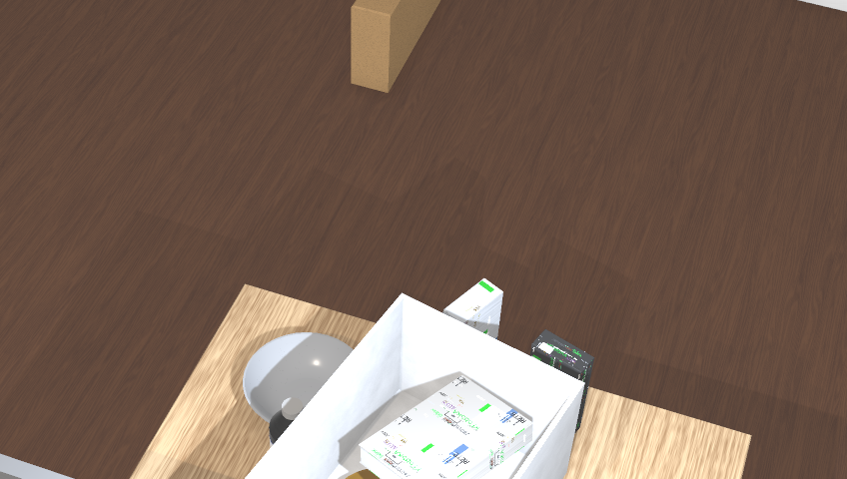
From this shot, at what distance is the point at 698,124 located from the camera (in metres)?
3.84

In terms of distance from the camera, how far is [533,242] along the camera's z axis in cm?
351.3

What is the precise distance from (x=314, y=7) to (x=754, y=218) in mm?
1405

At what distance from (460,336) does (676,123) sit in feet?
6.38

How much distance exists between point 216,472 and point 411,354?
1.108ft

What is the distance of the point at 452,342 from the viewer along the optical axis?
207.6cm

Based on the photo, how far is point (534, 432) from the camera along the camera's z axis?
6.911ft

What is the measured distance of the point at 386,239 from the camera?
350.2cm

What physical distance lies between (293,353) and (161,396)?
0.99 metres

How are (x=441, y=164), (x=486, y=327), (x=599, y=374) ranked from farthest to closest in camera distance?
(x=441, y=164) > (x=599, y=374) > (x=486, y=327)

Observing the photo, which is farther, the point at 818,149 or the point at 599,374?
the point at 818,149

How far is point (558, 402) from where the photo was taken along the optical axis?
2.03 m

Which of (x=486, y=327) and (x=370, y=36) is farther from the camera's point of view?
(x=370, y=36)

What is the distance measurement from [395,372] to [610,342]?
48.10 inches

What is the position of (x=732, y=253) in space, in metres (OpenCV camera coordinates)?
(0.762, 0.036, 3.516)

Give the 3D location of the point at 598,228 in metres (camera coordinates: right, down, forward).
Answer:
(0.437, -0.029, 3.558)

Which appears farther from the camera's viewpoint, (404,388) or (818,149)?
(818,149)

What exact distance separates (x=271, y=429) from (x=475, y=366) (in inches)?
12.20

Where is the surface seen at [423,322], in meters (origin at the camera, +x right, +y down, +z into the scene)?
(0.001, 0.122, 2.084)

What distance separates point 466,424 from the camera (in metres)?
1.98

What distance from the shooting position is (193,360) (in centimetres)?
321.8

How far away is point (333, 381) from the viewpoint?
1964mm

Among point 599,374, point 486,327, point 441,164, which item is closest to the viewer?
point 486,327
